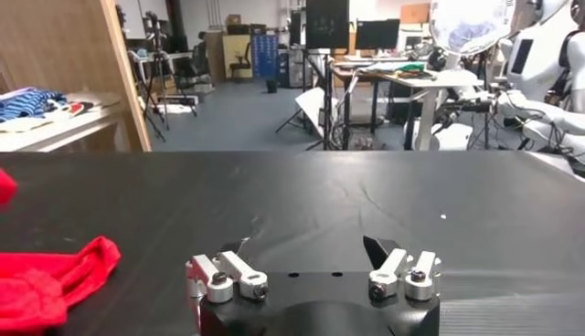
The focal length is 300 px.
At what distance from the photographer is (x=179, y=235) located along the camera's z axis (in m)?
0.368

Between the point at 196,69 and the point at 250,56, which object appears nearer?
the point at 196,69

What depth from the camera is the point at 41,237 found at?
369 millimetres

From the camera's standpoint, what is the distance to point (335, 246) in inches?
13.44

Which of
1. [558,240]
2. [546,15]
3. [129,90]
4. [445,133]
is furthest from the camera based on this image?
[445,133]

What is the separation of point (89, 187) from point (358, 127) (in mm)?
3258

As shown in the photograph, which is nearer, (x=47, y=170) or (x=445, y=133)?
(x=47, y=170)

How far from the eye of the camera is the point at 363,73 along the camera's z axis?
6.790ft

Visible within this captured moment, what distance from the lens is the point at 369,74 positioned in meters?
1.942

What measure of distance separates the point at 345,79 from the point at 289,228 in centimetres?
197.0

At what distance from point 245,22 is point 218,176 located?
7.264 meters

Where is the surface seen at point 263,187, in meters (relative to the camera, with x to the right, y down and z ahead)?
(-0.048, 0.023, 0.473)

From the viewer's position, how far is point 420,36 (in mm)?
5257

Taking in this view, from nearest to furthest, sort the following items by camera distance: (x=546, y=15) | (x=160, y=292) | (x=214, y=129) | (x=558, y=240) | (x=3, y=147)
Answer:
(x=160, y=292)
(x=558, y=240)
(x=3, y=147)
(x=546, y=15)
(x=214, y=129)

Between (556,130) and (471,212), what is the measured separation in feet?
4.331

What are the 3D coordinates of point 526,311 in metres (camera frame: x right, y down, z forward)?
(0.198, 0.118, 0.254)

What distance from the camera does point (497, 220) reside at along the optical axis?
376mm

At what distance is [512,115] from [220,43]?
22.379 ft

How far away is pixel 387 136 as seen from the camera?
10.815 feet

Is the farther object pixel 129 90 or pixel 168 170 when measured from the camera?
pixel 129 90

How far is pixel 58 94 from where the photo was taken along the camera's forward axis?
983mm

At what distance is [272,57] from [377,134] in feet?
15.485

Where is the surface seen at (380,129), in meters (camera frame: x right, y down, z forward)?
(1.021, -0.521, 3.553)
